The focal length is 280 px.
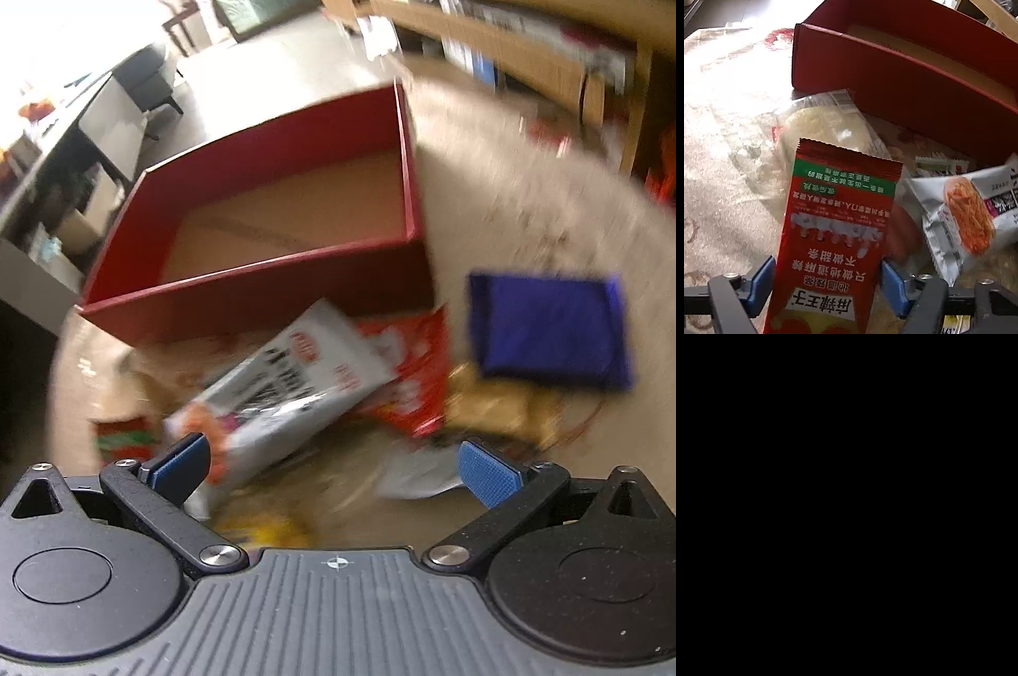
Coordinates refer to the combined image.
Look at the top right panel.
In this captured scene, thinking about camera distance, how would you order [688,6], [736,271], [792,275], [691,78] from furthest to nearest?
[688,6], [691,78], [736,271], [792,275]

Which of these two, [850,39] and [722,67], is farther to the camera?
[722,67]

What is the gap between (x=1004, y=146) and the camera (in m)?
0.226

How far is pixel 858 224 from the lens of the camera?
0.123 meters

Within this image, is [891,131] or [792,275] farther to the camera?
[891,131]

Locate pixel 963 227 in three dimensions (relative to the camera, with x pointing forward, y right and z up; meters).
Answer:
(0.148, 0.065, -0.033)

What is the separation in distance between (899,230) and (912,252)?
0.018 metres

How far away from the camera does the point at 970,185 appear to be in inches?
6.52

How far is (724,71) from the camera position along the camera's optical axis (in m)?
0.241

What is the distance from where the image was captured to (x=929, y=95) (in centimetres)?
21.2

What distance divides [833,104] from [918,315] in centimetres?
14.6

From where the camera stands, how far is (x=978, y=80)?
33.4 centimetres

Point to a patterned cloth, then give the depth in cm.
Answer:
(693, 161), 18.4 cm

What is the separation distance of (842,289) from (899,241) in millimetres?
58

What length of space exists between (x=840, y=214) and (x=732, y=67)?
0.205m

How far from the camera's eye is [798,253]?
0.387 ft

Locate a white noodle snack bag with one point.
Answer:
(976,214)

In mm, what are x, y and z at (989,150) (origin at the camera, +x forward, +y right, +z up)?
(236, 127, 18)

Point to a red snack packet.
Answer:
(836, 229)

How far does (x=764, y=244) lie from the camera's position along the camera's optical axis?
0.165 metres

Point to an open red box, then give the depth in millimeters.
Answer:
[900,70], 202 millimeters
